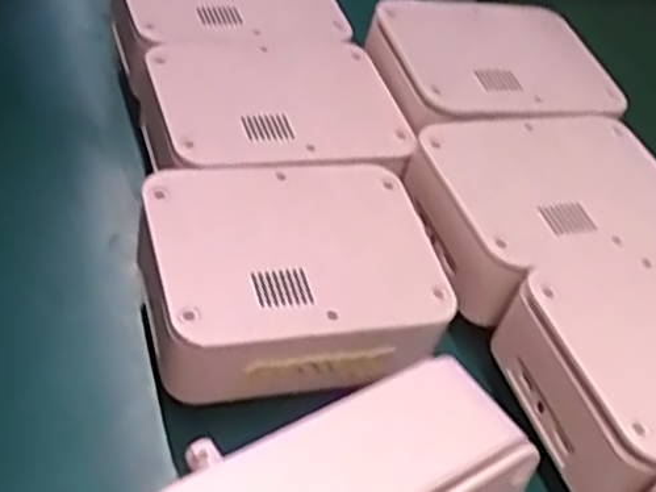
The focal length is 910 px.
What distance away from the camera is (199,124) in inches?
18.63

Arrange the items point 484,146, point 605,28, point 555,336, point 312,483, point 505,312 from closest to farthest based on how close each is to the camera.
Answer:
point 312,483, point 555,336, point 505,312, point 484,146, point 605,28

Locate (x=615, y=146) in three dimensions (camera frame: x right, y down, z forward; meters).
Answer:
(0.149, -0.052, 0.480)

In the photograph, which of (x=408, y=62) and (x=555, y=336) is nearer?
(x=555, y=336)

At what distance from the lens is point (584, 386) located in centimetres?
35.8

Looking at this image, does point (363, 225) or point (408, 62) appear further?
point (408, 62)

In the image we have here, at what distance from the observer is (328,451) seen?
0.307 meters

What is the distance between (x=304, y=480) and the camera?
30.6 centimetres

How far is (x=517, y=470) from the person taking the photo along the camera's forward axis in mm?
295

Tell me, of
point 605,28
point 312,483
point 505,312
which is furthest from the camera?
point 605,28

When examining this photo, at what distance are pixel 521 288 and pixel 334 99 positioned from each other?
0.154m

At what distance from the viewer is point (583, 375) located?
35.9 cm

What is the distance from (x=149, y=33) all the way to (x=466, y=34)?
6.75 inches

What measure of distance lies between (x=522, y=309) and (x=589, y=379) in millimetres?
52

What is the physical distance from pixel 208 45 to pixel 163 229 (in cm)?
14.4

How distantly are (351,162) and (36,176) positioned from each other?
175mm

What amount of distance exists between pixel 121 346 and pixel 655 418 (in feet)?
0.879

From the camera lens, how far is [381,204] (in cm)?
44.1

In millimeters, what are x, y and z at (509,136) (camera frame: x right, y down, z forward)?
(91, -55, 463)

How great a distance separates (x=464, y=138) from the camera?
1.486ft

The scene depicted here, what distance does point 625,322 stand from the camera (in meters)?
0.384

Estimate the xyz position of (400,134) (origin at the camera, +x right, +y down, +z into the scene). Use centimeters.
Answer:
(3.7, -5.7, 47.0)
